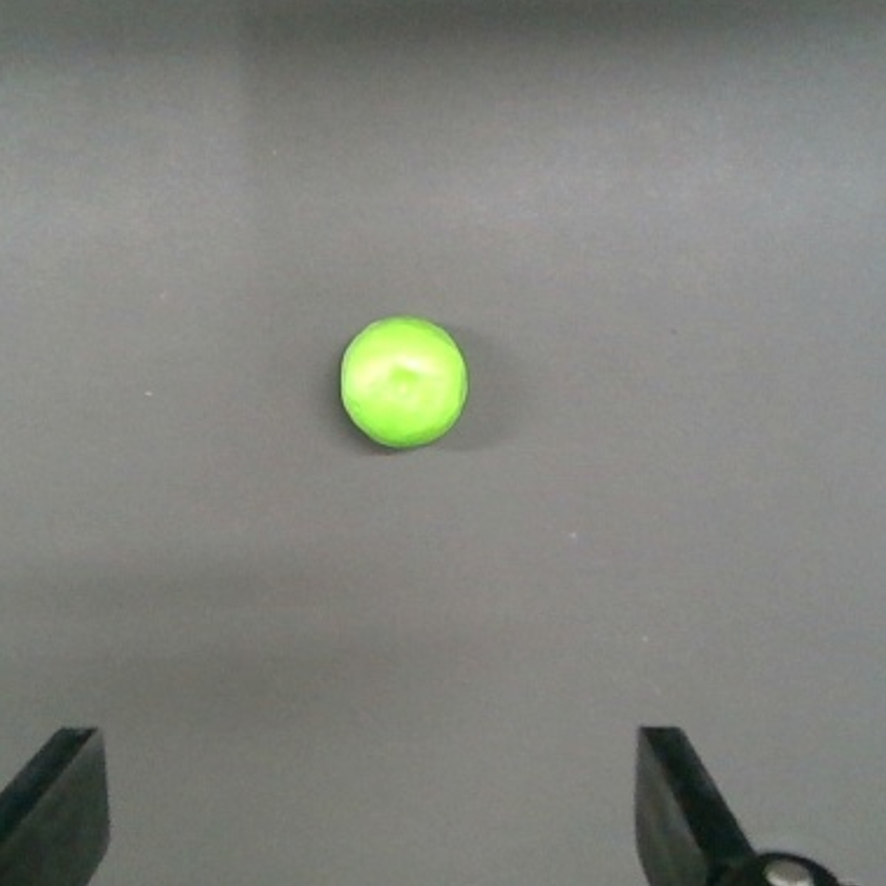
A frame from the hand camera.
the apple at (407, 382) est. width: 7.6cm.
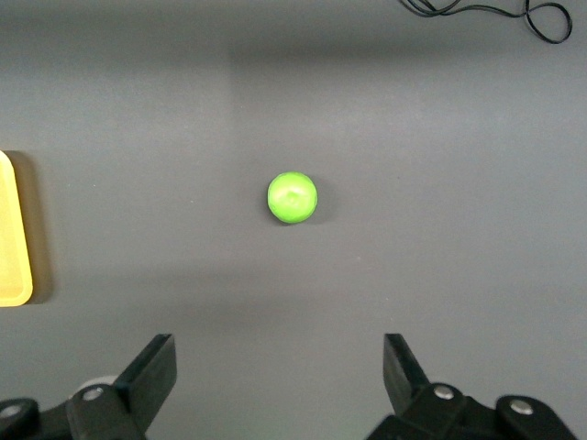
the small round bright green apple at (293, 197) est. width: 7.5cm.
